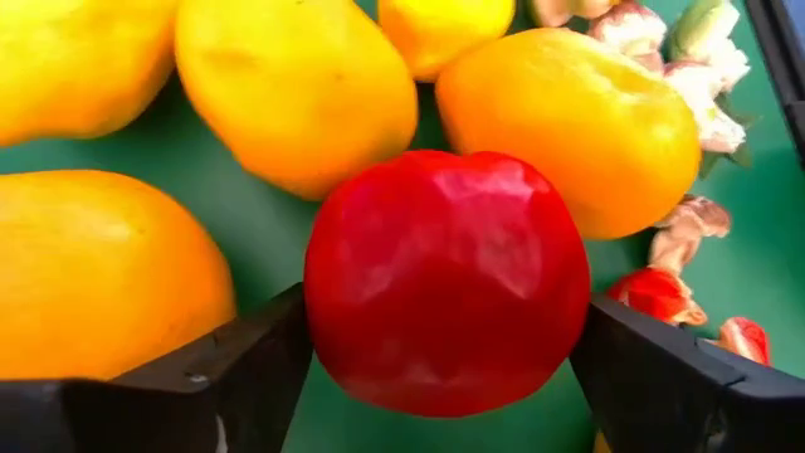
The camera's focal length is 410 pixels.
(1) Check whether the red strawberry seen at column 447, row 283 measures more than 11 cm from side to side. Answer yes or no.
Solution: No.
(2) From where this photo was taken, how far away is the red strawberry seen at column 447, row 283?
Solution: It's about 2.9 in away.
